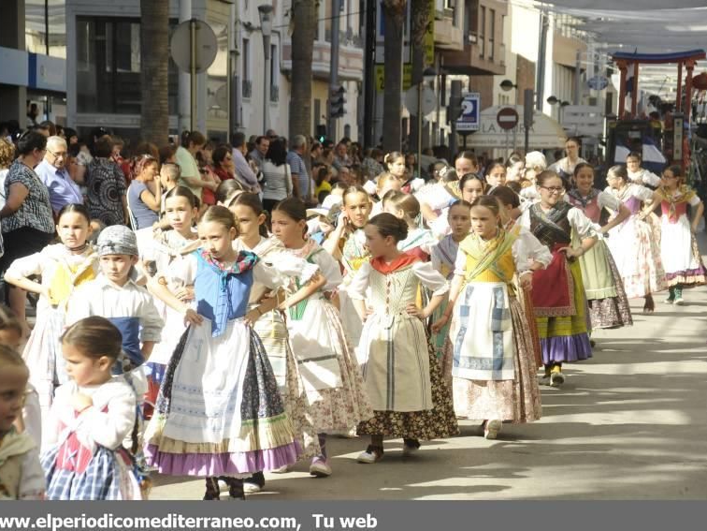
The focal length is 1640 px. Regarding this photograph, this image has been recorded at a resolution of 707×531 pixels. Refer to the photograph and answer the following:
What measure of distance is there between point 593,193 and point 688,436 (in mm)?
4644

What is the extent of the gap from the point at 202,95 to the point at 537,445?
1034 inches

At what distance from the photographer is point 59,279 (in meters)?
8.67

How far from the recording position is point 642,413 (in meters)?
11.5

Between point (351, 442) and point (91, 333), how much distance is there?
14.7 ft

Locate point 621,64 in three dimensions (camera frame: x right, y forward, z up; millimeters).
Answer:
(6205, 38088, 4657)

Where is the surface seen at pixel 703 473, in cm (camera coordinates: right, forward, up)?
(196, 920, -116)

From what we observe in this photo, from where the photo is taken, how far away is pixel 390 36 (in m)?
30.0

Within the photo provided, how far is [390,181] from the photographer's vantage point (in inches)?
501

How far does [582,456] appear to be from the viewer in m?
9.72

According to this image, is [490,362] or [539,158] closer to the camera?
[490,362]

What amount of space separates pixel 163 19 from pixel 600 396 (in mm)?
9171

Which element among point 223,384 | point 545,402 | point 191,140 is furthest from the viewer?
point 191,140

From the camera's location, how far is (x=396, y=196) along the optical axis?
433 inches

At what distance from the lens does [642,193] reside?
764 inches

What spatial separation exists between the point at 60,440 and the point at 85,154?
12.7 metres

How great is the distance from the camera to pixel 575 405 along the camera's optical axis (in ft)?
38.9

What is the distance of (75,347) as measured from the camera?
5996 millimetres

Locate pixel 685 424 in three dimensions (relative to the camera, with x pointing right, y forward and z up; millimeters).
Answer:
(2225, 11009, -1064)

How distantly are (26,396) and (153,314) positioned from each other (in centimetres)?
188

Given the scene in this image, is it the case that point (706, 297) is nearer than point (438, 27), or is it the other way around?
point (706, 297)

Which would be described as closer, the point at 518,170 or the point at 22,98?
the point at 518,170

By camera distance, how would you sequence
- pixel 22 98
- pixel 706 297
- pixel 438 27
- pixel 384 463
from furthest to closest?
pixel 438 27
pixel 22 98
pixel 706 297
pixel 384 463
